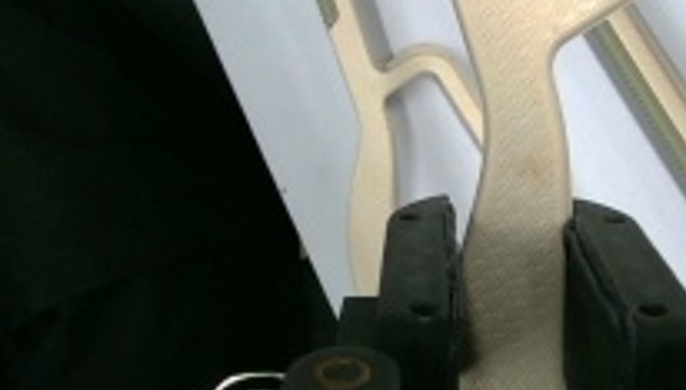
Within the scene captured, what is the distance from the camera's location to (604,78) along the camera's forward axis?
9.04 inches

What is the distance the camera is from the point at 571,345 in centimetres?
8.4

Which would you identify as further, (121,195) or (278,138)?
(121,195)

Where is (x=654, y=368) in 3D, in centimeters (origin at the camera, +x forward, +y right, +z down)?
(6.6, 3.0, 1.7)

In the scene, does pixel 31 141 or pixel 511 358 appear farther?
pixel 31 141

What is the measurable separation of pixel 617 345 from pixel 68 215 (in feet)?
0.84

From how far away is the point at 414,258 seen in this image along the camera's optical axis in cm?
8.4

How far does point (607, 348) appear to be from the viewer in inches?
2.79

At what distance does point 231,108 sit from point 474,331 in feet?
0.86

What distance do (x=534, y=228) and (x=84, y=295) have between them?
0.23 m

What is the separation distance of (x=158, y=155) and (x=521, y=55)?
254 millimetres

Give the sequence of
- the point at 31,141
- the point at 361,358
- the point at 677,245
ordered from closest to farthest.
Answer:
1. the point at 361,358
2. the point at 677,245
3. the point at 31,141

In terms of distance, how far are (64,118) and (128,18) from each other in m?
0.07

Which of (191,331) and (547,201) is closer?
(547,201)

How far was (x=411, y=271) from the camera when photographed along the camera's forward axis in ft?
0.27

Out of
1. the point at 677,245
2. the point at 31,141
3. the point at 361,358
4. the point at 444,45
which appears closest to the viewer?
the point at 361,358

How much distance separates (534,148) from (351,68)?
0.584ft

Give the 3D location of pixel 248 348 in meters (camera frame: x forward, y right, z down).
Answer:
(0.316, -0.039, 0.066)

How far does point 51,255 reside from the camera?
0.28 m

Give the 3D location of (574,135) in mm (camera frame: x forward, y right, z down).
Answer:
(233, 77, -20)

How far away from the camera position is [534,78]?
76mm

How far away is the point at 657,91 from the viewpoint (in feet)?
0.73

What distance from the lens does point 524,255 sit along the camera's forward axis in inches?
3.35
